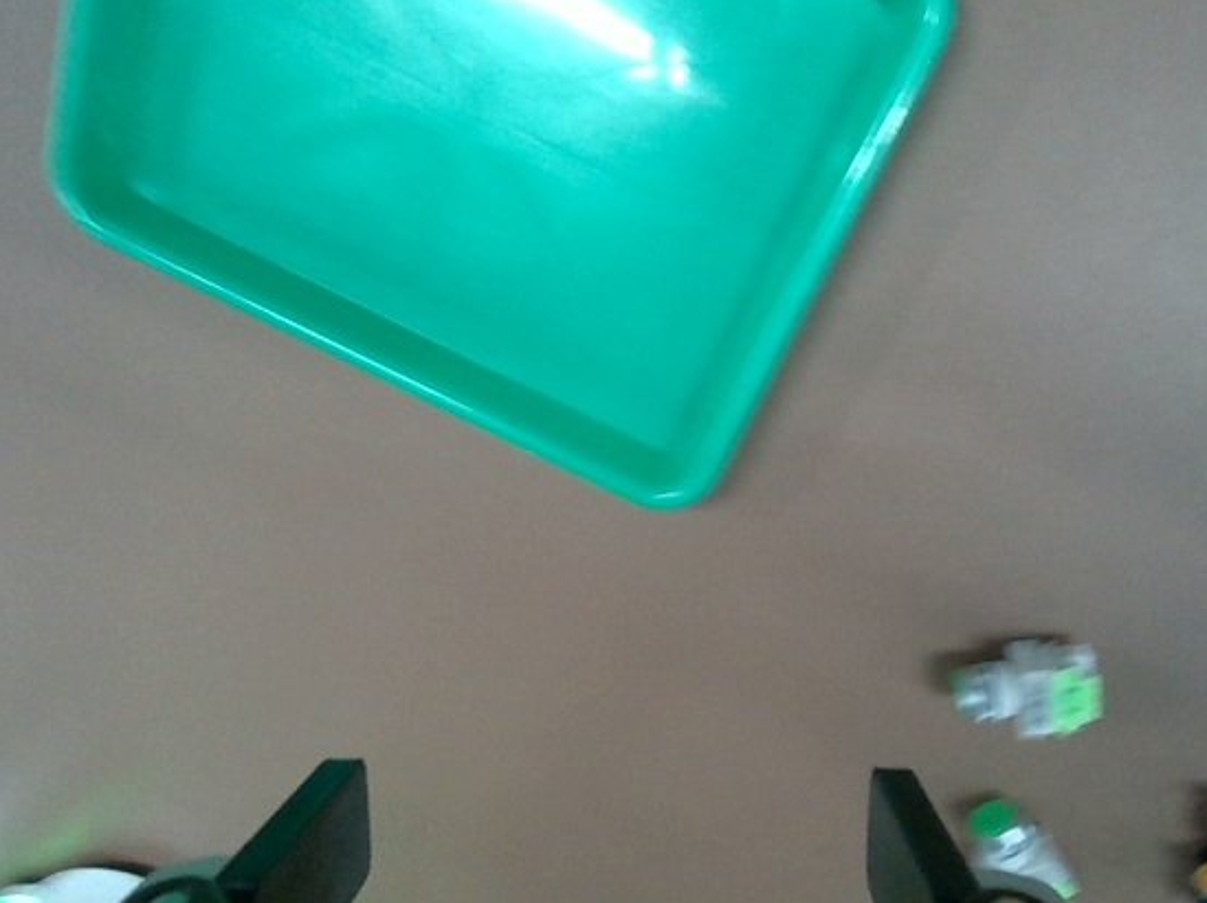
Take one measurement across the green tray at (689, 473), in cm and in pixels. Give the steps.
Physical size ~ 34.5 cm
Edge pixels: (91, 233), (847, 233)
Size in pixels = 847 - 91 = 756 px
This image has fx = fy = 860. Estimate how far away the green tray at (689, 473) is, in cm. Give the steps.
Depth = focal length * physical size / size in pixels = 860 * 34.5 / 756 = 39.2 cm
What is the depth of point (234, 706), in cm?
51.6
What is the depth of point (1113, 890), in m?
0.475
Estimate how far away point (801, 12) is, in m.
0.339
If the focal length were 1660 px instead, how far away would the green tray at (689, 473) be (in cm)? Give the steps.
Depth = focal length * physical size / size in pixels = 1660 * 34.5 / 756 = 75.8 cm
